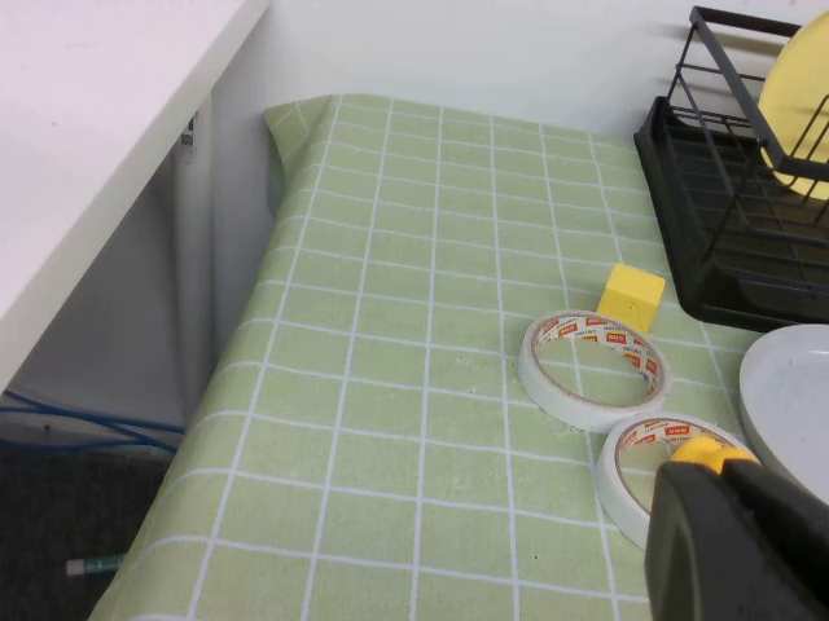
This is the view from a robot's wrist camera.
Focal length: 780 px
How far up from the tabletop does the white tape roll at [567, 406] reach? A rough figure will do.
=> 2 cm.
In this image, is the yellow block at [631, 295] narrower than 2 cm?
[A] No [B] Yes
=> [A] No
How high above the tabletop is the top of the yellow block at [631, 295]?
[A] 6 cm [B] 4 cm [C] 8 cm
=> [B] 4 cm
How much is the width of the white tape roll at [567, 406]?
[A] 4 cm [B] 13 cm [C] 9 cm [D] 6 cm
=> [C] 9 cm
